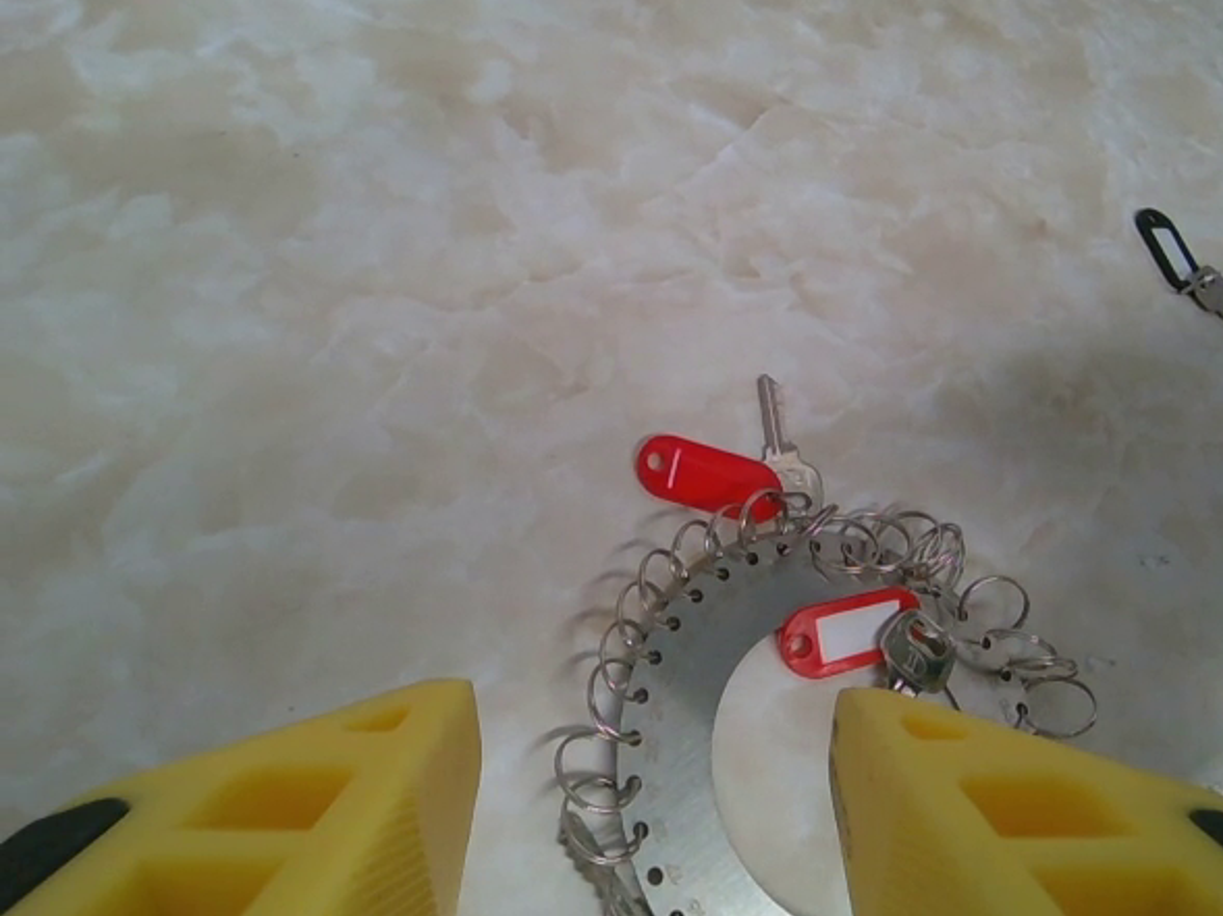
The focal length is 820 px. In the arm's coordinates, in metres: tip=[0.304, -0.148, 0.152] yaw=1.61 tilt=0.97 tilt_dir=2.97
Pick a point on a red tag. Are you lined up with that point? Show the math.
Red tag: at (827, 638)
Where the gripper would land if it went straight down: (502, 798)
Gap right in the picture ≈ 0.095 m
Gap up in the picture ≈ 0.046 m
Picture right, in the arm's axes = (cos(yaw), sin(yaw)) = (cos(1.61), sin(1.61)) = (-0.039, 0.999)
Picture up, in the arm's axes = (-sin(yaw), cos(yaw)) = (-0.999, -0.039)
Move = gap right × picture right + gap up × picture up = 0.095 × (-0.039, 0.999) + 0.046 × (-0.999, -0.039) = (-0.050, 0.093) m
New position = tip + move = (0.304, -0.148) + (-0.050, 0.093) = (0.254, -0.055) m
Length of the move = √((-0.050)² + 0.093²) = 0.106 m
Lined up (within 0.02 m)? 0.106 ≥ 0.02, so no
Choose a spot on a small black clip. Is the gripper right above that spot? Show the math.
Small black clip: at (1151, 221)
Where the gripper would land if it went straight down: (502, 798)
Gap right in the picture ≈ 0.283 m
Gap up in the picture ≈ 0.255 m
Picture right, in the arm's axes = (cos(yaw), sin(yaw)) = (cos(1.61), sin(1.61)) = (-0.039, 0.999)
Picture up, in the arm's axes = (-sin(yaw), cos(yaw)) = (-0.999, -0.039)
Move = gap right × picture right + gap up × picture up = 0.283 × (-0.039, 0.999) + 0.255 × (-0.999, -0.039) = (-0.266, 0.273) m
New position = tip + move = (0.304, -0.148) + (-0.266, 0.273) = (0.038, 0.125) m
Length of the move = √((-0.266)² + 0.273²) = 0.381 m
Lined up (within 0.02 m)? 0.381 ≥ 0.02, so no
